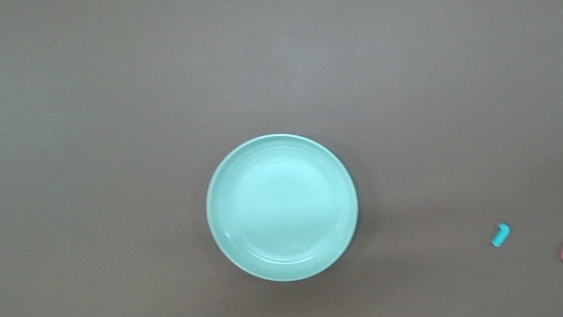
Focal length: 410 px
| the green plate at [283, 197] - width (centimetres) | 20 |
